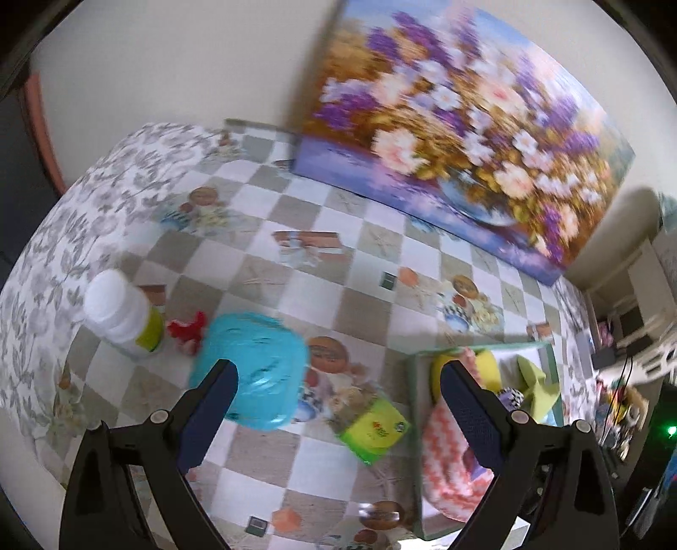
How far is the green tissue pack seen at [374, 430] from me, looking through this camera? ~22.7 centimetres
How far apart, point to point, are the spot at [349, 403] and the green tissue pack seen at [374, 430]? ~4.3 centimetres
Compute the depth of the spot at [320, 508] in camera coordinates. ~19.4 centimetres
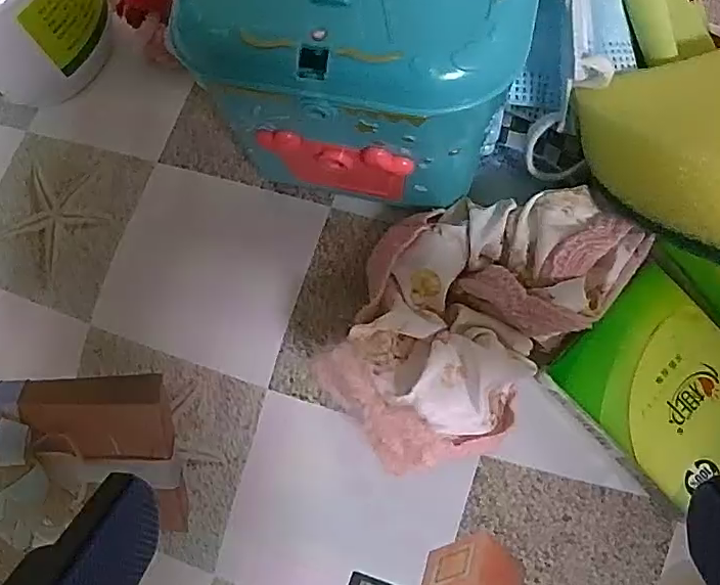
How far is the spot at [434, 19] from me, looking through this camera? ~11.8 centimetres
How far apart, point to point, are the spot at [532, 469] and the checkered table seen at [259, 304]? ~9.7 centimetres
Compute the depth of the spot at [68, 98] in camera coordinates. ~22.0 centimetres
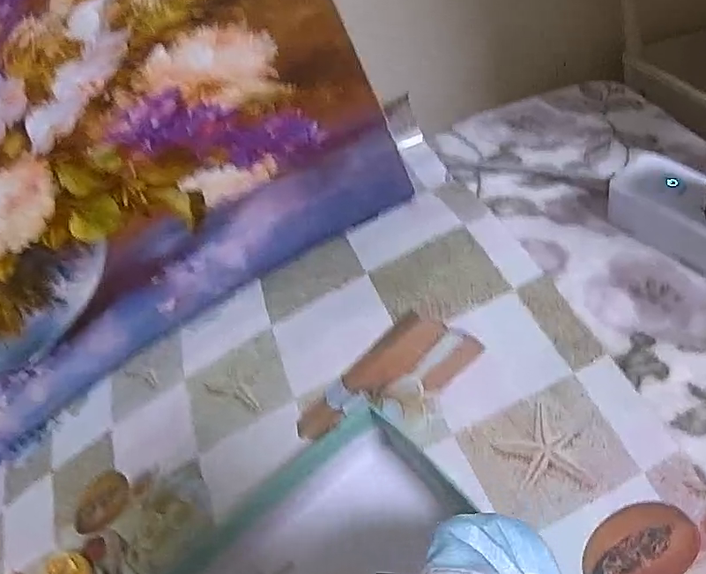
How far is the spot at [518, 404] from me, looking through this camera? ~24.2 centimetres
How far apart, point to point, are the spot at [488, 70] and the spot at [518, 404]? ~31.0 centimetres
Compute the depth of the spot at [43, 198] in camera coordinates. ~31.8 centimetres
